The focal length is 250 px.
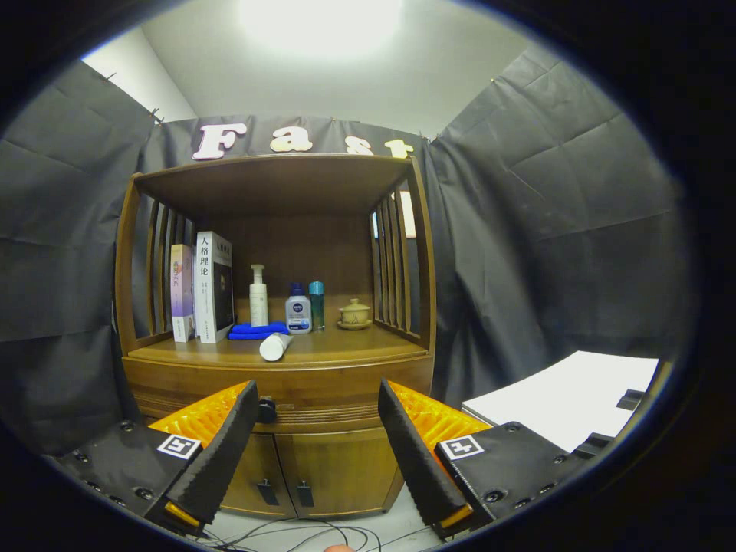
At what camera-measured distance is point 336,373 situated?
0.34 meters

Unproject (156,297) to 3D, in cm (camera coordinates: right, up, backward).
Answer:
(-45.9, -5.1, -40.7)

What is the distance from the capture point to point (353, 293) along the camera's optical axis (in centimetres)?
71.5

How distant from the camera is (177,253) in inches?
16.44

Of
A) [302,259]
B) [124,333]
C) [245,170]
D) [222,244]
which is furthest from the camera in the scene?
[302,259]

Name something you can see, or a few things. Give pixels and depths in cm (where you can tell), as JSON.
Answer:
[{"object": "small flask", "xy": [298, 309], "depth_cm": 56.5}, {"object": "drawer", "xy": [319, 386], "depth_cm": 33.6}, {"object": "cabinet", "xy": [277, 429], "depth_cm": 30.8}, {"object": "white board", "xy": [565, 399]}, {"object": "white tube", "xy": [275, 346], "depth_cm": 33.5}, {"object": "table", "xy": [356, 349], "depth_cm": 43.2}]

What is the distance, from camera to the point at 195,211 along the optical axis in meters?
0.54

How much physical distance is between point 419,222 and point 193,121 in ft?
5.11

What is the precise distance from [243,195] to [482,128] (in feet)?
4.13

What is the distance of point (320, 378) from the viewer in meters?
0.34

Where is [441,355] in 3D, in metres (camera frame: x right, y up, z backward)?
(0.388, -0.449, -1.178)

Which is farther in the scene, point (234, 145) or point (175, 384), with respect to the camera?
point (234, 145)

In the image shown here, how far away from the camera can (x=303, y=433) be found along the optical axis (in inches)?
12.58

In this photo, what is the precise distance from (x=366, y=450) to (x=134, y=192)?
27.73 inches

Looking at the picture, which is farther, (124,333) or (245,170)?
(245,170)

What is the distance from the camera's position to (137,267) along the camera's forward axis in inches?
25.56

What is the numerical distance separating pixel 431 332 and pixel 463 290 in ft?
2.64

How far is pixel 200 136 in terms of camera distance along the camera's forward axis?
0.97m
